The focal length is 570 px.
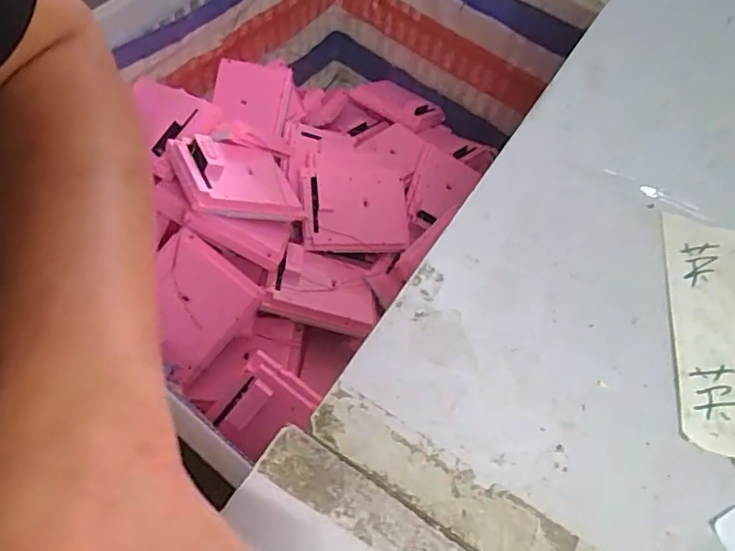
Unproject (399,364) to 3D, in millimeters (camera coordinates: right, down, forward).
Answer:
(16, 45, 293)

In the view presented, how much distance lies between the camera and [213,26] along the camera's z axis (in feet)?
2.920

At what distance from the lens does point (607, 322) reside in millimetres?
315

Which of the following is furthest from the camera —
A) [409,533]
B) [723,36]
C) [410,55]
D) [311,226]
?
[410,55]

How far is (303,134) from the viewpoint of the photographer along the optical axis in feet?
2.984

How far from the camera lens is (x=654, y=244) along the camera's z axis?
13.59 inches

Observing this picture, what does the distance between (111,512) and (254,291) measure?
21.82 inches

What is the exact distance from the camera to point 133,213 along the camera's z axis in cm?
24.6

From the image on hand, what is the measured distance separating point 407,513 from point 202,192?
1.757ft

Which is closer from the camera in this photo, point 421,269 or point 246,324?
point 421,269

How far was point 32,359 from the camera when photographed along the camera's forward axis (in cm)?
18.7

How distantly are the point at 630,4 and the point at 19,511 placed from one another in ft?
1.644

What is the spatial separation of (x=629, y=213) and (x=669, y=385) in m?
0.111

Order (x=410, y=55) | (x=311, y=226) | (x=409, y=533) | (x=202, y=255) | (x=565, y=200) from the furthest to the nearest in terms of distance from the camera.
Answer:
(x=410, y=55) > (x=311, y=226) > (x=202, y=255) > (x=565, y=200) > (x=409, y=533)

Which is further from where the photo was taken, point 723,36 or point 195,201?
point 195,201

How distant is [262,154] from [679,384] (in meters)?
0.659

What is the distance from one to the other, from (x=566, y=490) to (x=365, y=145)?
784 mm

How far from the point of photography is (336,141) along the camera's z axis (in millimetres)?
965

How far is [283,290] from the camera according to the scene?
2.442ft

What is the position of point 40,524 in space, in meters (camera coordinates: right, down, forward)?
(-0.087, 0.067, 0.153)

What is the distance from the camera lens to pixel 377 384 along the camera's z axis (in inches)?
11.24

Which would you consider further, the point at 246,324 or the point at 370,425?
the point at 246,324

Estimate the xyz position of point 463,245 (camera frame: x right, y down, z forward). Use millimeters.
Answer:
(55, -17, 329)
